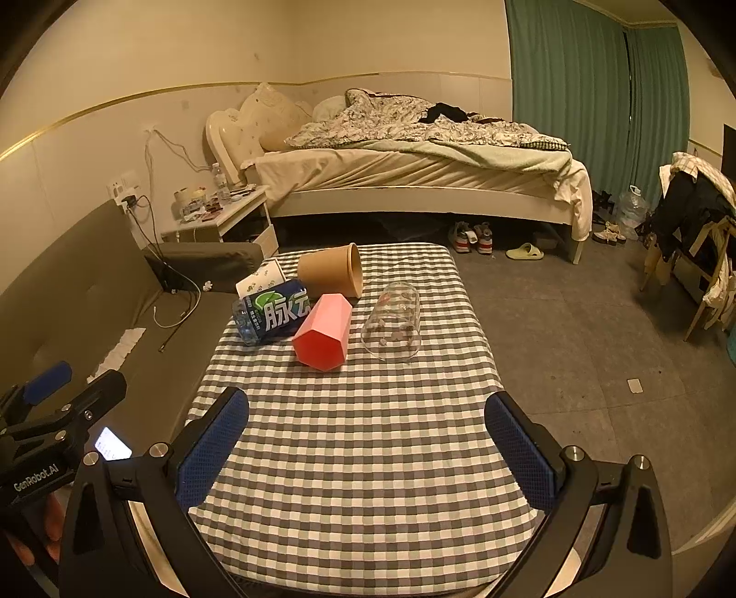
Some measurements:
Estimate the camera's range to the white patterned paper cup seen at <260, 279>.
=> 42.2 centimeters
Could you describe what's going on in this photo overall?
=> A gripper with blue pads reaches over a cloth-covered table holding a few cups and a bottle in a lived-in bedroom. A dark sofa sits to the left, and a bed with rumpled bedding is at the back near green curtains. Shoes lie on the grey floor, and clothes are piled on a chair at the right.
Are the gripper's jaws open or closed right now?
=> Wide open
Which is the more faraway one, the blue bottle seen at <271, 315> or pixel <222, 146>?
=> pixel <222, 146>
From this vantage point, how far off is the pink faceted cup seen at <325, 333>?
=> 31.8 centimeters
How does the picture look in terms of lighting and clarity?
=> It is fairly clear with warm, slightly dim indoor light, and the wide-angle lens curves the view and darkens the corners.
